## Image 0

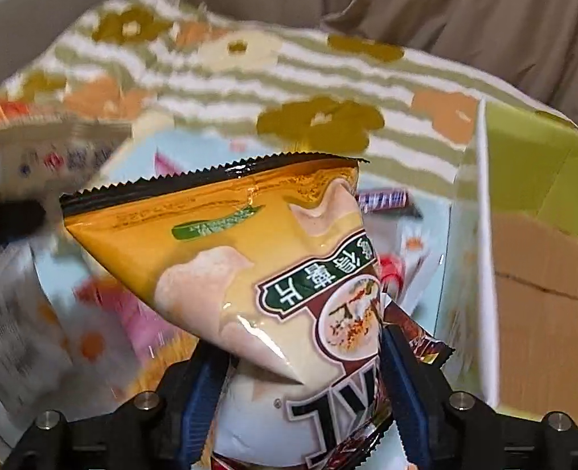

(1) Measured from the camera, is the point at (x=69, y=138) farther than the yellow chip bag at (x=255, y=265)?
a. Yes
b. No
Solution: a
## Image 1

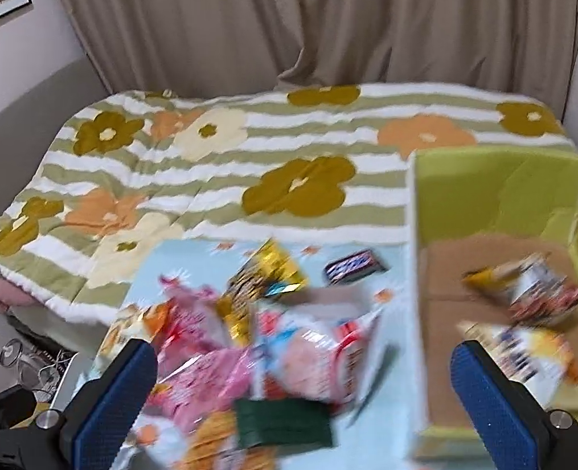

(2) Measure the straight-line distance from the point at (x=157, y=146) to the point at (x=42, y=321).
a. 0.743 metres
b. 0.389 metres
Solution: a
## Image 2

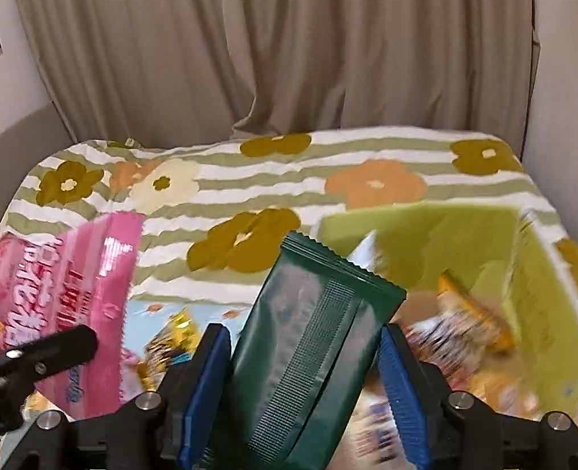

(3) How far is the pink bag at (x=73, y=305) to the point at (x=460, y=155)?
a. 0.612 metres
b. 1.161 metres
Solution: b
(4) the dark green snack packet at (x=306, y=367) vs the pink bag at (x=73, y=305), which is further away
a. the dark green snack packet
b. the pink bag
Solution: b
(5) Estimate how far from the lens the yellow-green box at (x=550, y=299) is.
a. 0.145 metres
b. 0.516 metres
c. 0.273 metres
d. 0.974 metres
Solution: c
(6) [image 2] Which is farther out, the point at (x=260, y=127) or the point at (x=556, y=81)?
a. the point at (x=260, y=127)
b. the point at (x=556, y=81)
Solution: a
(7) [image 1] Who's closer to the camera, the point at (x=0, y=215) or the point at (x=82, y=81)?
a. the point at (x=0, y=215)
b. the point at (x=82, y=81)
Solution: a
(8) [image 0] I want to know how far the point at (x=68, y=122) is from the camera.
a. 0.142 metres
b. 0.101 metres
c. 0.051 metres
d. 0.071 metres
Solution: a
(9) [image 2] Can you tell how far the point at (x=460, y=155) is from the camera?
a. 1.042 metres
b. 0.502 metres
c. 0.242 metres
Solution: a
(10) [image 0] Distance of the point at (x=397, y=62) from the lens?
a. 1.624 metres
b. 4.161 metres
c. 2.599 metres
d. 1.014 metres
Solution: d
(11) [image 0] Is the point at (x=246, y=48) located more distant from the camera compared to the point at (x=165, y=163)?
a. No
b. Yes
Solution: b
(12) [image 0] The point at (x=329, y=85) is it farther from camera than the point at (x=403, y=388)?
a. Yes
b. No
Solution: a
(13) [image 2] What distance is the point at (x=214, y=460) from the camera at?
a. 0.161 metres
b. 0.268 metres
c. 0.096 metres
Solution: c
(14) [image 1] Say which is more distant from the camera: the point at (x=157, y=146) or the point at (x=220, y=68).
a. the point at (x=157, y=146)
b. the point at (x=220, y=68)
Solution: b
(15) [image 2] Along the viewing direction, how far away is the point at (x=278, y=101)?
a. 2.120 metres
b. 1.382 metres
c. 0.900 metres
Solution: b
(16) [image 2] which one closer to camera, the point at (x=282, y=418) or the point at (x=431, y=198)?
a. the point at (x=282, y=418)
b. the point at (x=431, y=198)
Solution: a
